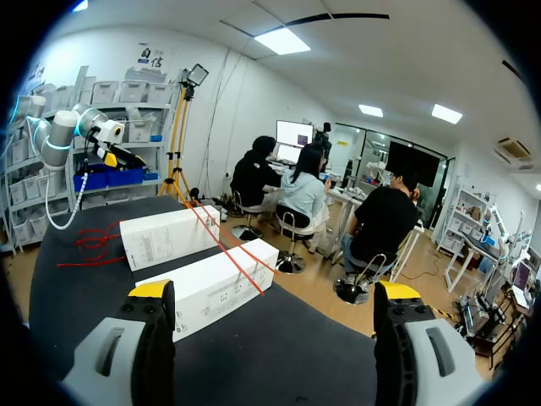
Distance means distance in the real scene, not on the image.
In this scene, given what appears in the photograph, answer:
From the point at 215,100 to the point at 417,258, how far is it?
4.127 metres

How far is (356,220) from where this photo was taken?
4.309 feet

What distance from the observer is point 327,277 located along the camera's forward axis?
163.7cm

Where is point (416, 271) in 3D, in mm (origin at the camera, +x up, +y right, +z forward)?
(-939, 2033, 1836)

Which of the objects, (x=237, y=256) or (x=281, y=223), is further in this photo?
(x=281, y=223)

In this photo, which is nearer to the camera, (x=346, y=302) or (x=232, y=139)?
(x=346, y=302)

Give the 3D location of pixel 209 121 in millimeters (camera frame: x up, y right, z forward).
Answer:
(1272, -981, 2323)

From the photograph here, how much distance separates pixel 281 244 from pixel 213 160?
1669 millimetres

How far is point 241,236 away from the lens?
6.734ft

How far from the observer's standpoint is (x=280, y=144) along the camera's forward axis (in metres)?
2.644

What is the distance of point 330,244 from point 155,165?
241.5 cm

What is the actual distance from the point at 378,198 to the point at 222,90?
2.596 m

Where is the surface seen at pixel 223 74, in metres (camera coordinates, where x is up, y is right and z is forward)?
(2.049, -0.799, 2.138)

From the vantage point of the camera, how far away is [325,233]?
7.053ft

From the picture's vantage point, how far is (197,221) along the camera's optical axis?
1.413 ft

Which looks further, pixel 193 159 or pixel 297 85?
pixel 297 85

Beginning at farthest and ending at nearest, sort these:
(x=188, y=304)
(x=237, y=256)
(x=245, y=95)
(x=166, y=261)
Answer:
(x=245, y=95) > (x=166, y=261) > (x=237, y=256) > (x=188, y=304)

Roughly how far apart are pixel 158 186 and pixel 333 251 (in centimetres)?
233.3

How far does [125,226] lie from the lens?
0.299 meters

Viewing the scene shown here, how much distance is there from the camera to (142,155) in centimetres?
173.2

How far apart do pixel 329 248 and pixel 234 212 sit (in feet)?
4.663

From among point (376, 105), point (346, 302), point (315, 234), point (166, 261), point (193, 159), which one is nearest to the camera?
point (166, 261)

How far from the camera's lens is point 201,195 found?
2.690 m
